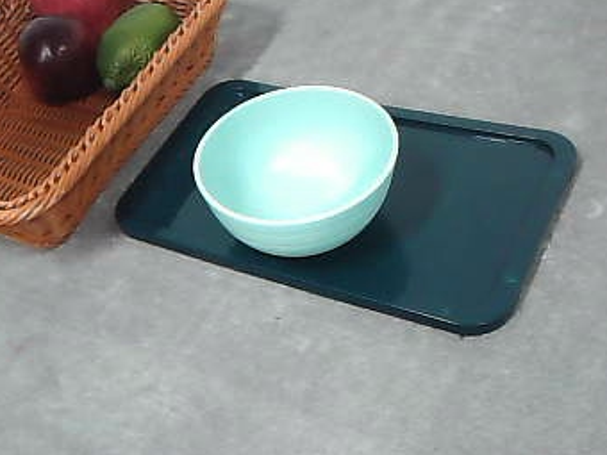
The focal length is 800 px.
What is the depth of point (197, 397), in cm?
44.6
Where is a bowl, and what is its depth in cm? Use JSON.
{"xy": [295, 166], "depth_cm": 52.1}
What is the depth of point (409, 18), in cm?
62.5
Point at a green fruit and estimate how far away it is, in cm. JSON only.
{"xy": [136, 36], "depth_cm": 57.8}
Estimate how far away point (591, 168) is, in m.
0.491
